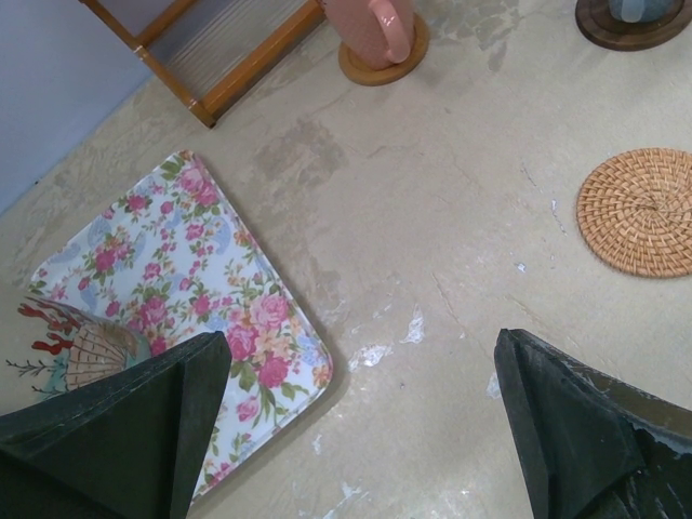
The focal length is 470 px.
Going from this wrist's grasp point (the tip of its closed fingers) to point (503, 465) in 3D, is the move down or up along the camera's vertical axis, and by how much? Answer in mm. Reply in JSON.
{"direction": "down", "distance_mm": 102}

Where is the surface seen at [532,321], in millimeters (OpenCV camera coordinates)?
(127, 42, 304)

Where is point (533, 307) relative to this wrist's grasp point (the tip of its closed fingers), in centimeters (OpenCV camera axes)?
(12.3, 0.7, 16.0)

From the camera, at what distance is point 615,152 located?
32.4 centimetres

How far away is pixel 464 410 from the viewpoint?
301mm

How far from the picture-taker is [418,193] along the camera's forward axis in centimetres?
37.5

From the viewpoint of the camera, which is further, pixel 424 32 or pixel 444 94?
pixel 424 32

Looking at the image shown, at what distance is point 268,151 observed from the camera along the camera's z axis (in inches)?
17.83

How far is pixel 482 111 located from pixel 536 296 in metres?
0.166

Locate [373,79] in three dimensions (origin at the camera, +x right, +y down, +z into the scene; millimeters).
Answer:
(26, -166, 429)

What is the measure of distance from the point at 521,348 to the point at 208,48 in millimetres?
535

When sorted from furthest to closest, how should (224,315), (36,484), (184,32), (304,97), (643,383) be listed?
1. (184,32)
2. (304,97)
3. (224,315)
4. (643,383)
5. (36,484)

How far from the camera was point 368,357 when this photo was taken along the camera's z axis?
0.340 meters

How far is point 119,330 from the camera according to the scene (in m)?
0.393

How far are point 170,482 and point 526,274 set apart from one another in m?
0.269

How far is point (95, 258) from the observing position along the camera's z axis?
48.1 centimetres

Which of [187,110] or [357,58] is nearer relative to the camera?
[357,58]

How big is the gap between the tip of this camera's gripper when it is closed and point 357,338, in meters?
0.203

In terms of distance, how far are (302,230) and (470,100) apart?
18.2cm

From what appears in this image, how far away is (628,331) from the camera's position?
0.279 meters

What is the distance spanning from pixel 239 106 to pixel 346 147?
0.144m

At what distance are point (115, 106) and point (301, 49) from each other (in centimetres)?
24.9

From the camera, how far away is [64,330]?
0.335m

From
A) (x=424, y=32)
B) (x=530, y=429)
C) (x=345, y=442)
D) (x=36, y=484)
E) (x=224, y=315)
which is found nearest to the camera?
(x=36, y=484)

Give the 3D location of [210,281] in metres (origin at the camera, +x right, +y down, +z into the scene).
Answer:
(-0.117, 0.019, 0.417)

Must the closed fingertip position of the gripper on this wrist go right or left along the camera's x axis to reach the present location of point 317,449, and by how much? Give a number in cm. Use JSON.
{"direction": "left", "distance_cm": 2.5}

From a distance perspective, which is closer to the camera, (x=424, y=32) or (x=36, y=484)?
(x=36, y=484)
